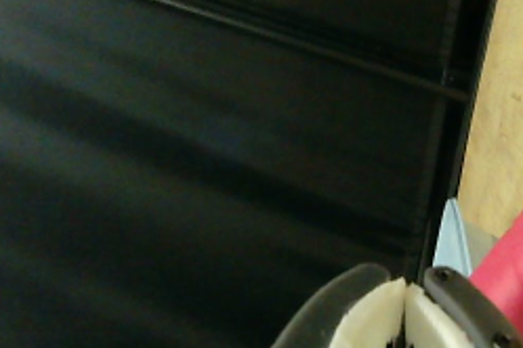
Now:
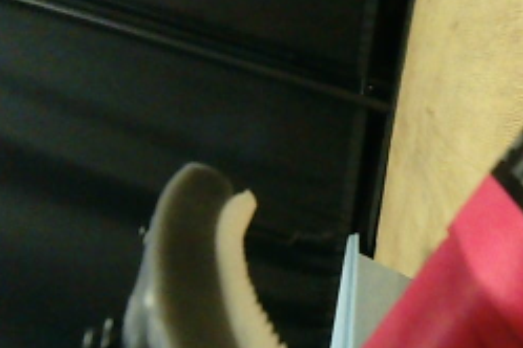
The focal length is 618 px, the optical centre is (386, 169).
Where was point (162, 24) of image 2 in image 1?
[269, 18]
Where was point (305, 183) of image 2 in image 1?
[395, 166]
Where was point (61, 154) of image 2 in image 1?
[180, 135]
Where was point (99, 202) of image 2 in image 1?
[211, 179]
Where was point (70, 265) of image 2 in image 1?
[185, 234]
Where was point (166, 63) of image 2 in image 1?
[272, 54]
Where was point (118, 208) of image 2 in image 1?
[227, 185]
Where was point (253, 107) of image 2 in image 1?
[349, 95]
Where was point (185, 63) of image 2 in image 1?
[289, 54]
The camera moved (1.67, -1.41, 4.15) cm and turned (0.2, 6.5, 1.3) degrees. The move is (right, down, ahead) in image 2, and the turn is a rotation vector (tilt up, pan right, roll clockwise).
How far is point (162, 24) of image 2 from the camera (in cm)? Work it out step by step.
Match in image 1: (269, 18)
Lens distortion: small
With the camera's turn undone = (269, 18) rotated by (-0.2, -6.5, -1.3) degrees = (191, 20)
Shift in x = 191 - 162 = 29 px
Pixels from centre = 191 - 386 = -195 px
Depth = (focal length * move right - pixels from centre * move ahead) / shift = (618 * 1.67 - (-195) * 4.15) / 29 = (1032.06 - (-809.25)) / 29 = 1841.31 / 29 = 63.5 cm
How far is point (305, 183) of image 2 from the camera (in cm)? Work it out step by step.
Match in image 1: (395, 166)
Lens distortion: small
With the camera's turn undone = (395, 166) rotated by (-0.2, -6.5, -1.3) degrees = (325, 169)
Shift in x = 325 - 305 = 20 px
Pixels from centre = 325 - 386 = -61 px
Depth = (focal length * move right - pixels from centre * move ahead) / shift = (618 * 1.67 - (-61) * 4.15) / 20 = (1032.06 - (-253.15)) / 20 = 1285.21 / 20 = 64.3 cm
